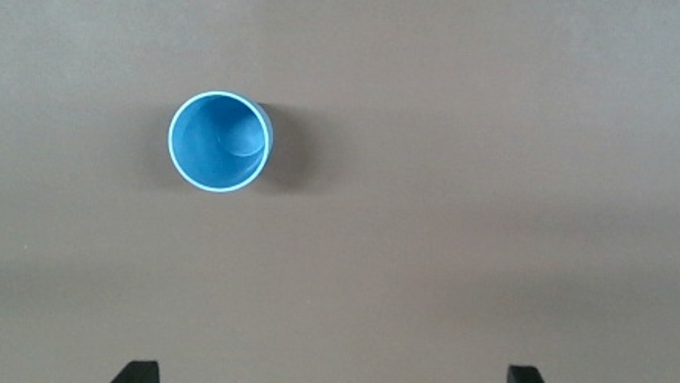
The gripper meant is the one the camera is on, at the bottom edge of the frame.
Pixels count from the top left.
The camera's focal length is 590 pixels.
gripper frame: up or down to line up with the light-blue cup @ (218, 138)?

Up

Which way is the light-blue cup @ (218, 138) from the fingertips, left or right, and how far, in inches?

Left: 5.4 inches

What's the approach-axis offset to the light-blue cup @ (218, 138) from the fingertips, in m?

Approx. 0.407 metres

